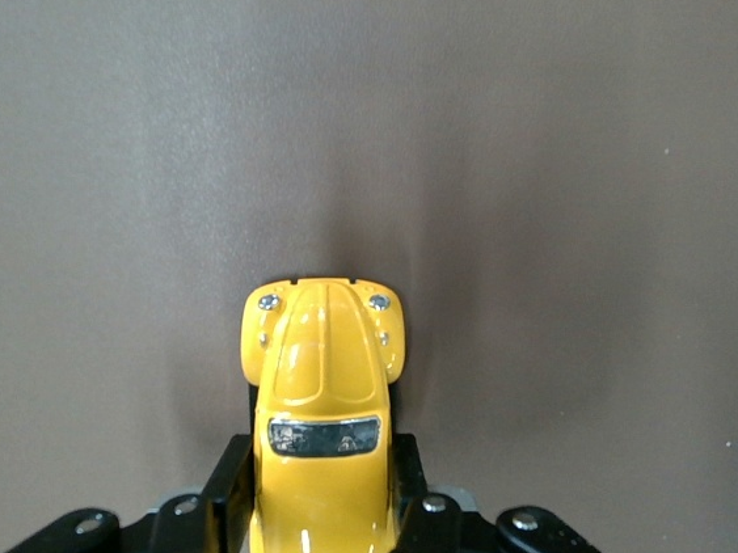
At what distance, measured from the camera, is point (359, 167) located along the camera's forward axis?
15.3 cm

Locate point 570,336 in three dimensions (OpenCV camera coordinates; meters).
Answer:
(0.066, 0.019, 0.168)

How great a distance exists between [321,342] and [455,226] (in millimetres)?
57

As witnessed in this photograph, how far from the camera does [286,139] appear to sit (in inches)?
5.91

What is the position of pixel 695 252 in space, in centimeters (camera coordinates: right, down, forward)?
(10.5, -0.8, 16.5)

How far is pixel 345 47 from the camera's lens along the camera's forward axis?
0.480ft

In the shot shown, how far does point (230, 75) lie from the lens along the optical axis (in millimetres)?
146

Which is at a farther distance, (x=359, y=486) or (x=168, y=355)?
(x=168, y=355)

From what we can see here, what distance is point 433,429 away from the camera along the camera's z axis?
170 millimetres

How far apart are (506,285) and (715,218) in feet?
0.230

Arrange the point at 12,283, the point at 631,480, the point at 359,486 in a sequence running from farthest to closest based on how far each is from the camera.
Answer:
the point at 631,480 > the point at 12,283 > the point at 359,486

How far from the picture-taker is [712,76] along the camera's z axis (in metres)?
0.156

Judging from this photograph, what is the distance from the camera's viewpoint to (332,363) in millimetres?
133

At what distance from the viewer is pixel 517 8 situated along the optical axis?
0.485ft

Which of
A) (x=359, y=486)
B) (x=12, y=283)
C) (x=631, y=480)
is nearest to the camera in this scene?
(x=359, y=486)

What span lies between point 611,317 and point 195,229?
5.33 inches

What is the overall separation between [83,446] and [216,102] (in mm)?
119

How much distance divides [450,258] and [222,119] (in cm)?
8.1

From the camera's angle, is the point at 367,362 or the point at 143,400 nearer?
the point at 367,362

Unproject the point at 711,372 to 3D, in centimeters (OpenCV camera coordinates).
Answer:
(11.5, 3.2, 17.3)

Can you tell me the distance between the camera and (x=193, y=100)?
14.6 cm

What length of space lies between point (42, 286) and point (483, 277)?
0.137 m
